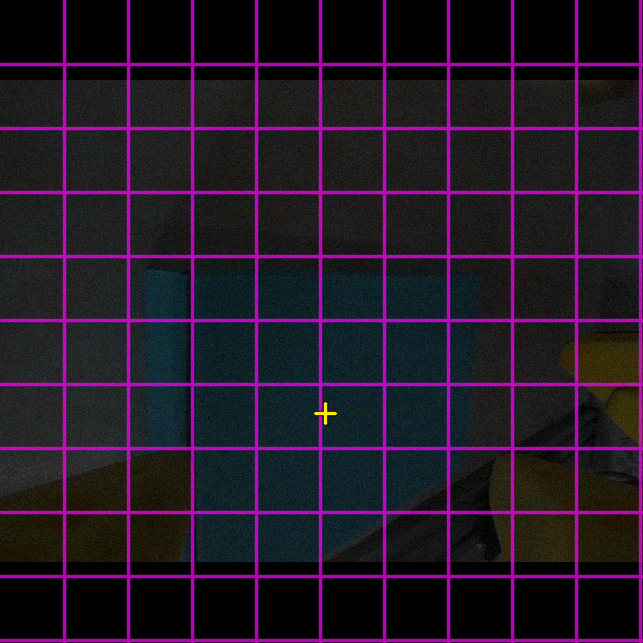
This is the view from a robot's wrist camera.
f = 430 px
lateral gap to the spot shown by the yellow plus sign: left: 0.007m
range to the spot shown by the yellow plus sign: 0.180m
